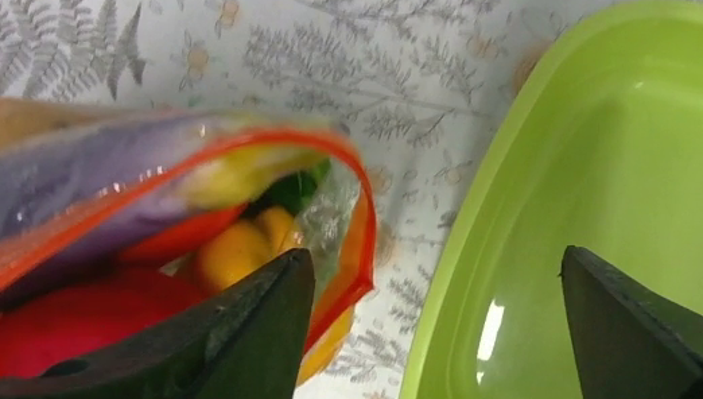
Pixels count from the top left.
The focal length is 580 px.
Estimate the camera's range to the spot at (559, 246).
32.8 cm
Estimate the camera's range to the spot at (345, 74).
35.2 cm
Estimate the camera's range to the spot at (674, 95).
30.1 cm
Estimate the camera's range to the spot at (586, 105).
31.4 cm
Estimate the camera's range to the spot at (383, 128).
35.0 cm
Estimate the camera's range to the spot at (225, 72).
37.0 cm
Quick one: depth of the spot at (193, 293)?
19.4 cm
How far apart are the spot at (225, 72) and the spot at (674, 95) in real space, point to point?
26.5 cm
